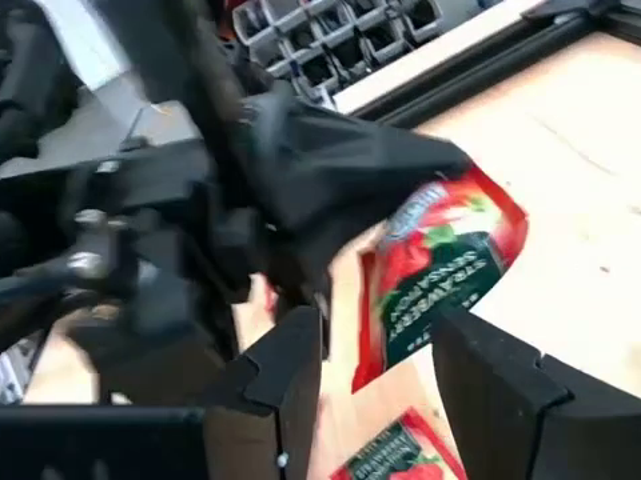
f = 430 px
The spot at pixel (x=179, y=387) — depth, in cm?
~14 cm.

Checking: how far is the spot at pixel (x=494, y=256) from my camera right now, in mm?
~137 mm.

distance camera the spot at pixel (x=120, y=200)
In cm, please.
~16 cm.

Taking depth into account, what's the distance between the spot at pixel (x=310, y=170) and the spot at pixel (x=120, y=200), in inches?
~3 in.

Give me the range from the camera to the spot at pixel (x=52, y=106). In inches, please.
~7 in.

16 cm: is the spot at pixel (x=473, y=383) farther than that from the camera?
No.

